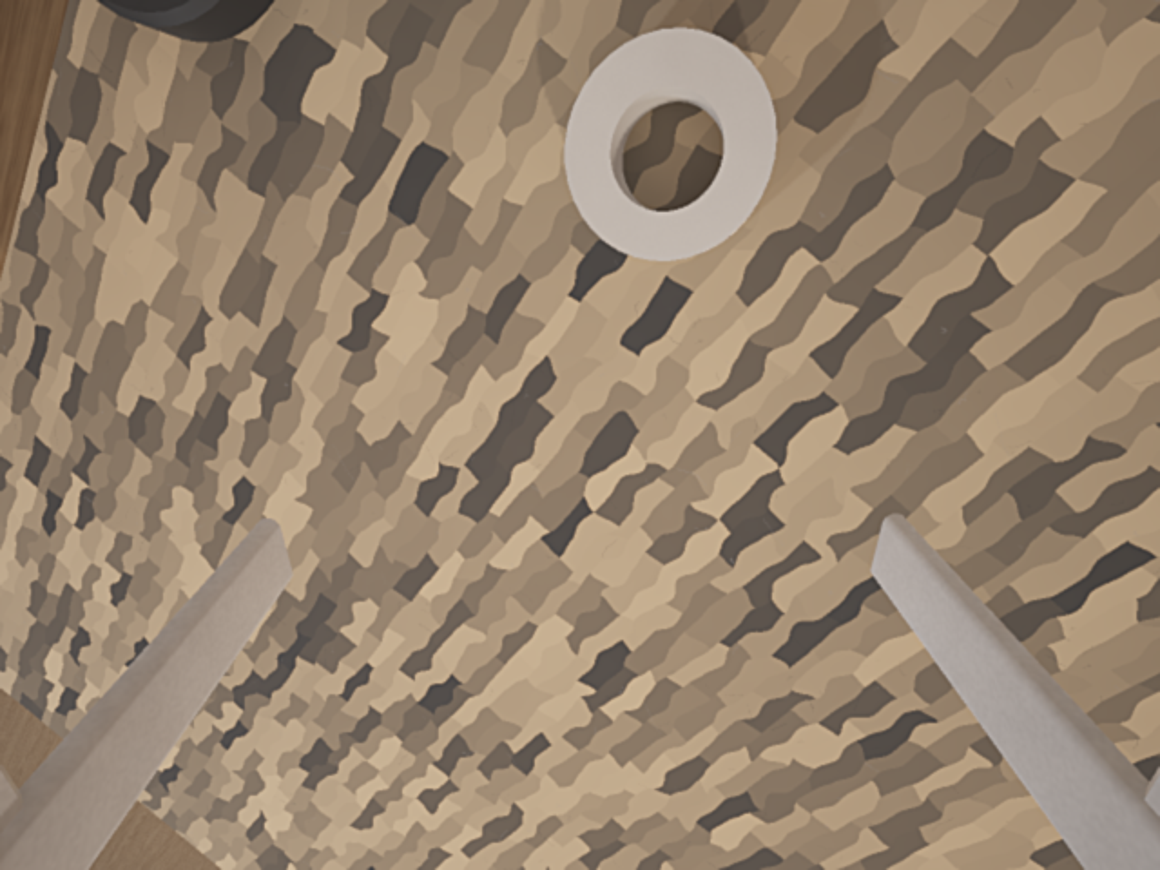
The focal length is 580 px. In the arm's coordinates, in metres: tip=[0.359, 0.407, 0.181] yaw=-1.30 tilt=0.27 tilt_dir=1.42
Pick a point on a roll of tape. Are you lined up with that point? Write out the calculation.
Roll of tape: pixel (644, 89)
Where the gripper would land: (658, 393)
Offset right in the picture ≈ -0.005 m
Offset up in the picture ≈ 0.091 m
Picture right, in the arm's axes = (cos(yaw), sin(yaw)) = (cos(-1.30), sin(-1.30)) = (0.267, -0.964)
Picture up, in the arm's axes = (-sin(yaw), cos(yaw)) = (0.964, 0.267)
Move = offset right × picture right + offset up × picture up = -0.005 × (0.267, -0.964) + 0.091 × (0.964, 0.267) = (0.086, 0.029) m
Target = tip + move = (0.359, 0.407) + (0.086, 0.029) = (0.445, 0.436) m
Length of the move = √(0.086² + 0.029²) = 0.091 m
Lined up (within 0.02 m)? 0.091 ≥ 0.02, so no
